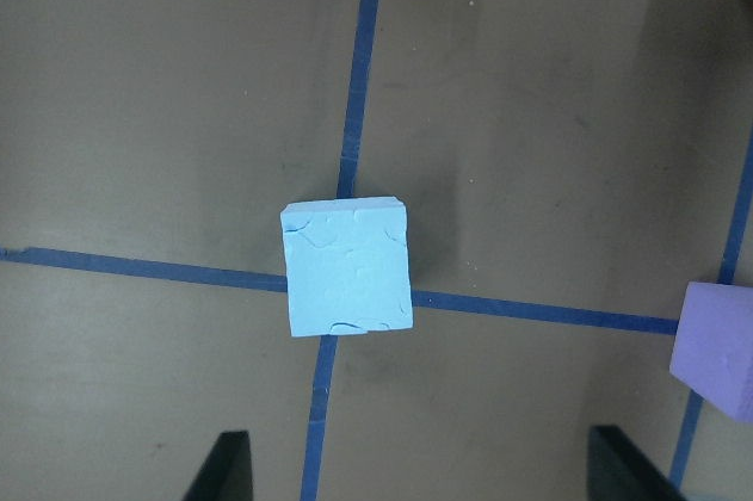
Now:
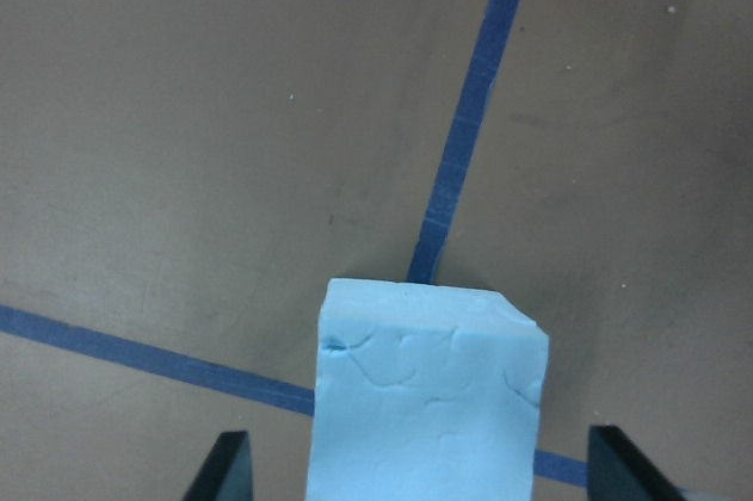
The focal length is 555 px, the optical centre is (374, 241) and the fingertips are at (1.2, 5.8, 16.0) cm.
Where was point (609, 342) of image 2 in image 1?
[468, 217]
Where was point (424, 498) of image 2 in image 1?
[353, 305]
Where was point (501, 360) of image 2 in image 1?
[382, 223]
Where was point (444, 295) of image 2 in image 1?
[357, 200]
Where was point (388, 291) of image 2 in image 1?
[323, 202]
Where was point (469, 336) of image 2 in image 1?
[363, 212]
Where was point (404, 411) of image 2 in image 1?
[334, 259]
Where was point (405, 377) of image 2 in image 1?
[332, 240]
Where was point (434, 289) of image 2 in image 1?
[353, 199]
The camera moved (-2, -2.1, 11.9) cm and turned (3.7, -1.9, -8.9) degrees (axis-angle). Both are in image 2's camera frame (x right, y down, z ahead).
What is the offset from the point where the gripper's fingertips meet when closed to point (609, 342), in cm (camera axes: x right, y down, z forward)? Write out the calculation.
In image 1: (468, 217)
Lens distortion: small
Without the rotation = (468, 217) rotated by (-3.7, 1.9, 8.9) degrees = (487, 269)
Disparity in x = 487 - 609 = -122 px
Pixels from centre = 487 - 374 = 113 px
Depth = (focal length * move right - pixels from centre * move ahead) / disparity = (555 * (-2) - 113 * 11.9) / (-122) = (-1110 - 1344.7) / (-122) = -2454.7 / (-122) = 20.1 cm
Right of the camera = (x - centre x) * depth / focal length = (609 - 374) * 20.1 / 555 = 8.5 cm
Down from the camera = (y - centre y) * depth / focal length = (342 - 241) * 20.1 / 555 = 3.7 cm
Offset = (right, down, depth) - fingertips = (8.5, 3.7, 20.1) - (1.2, 5.8, 16.0) = (7.3, -2.1, 4.1) cm
Would the fingertips close on that exact spot? no
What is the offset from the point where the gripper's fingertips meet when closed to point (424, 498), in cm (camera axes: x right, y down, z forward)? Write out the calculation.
In image 1: (353, 305)
Lens distortion: small
Without the rotation = (353, 305) rotated by (-3.7, 1.9, 8.9) degrees = (359, 339)
Disparity in y = 339 - 498 = -159 px
Pixels from centre = 339 - 241 = 98 px
Depth = (focal length * move down - pixels from centre * move ahead) / disparity = (555 * (-2.1) - 98 * 11.9) / (-159) = (-1165.5 - 1166.2) / (-159) = -2331.7 / (-159) = 14.7 cm
Right of the camera = (x - centre x) * depth / focal length = (424 - 374) * 14.7 / 555 = 1.3 cm
Down from the camera = (y - centre y) * depth / focal length = (498 - 241) * 14.7 / 555 = 6.8 cm
Offset = (right, down, depth) - fingertips = (1.3, 6.8, 14.7) - (1.2, 5.8, 16.0) = (0.1, 1.0, -1.3) cm
Would the fingertips close on that exact spot? yes
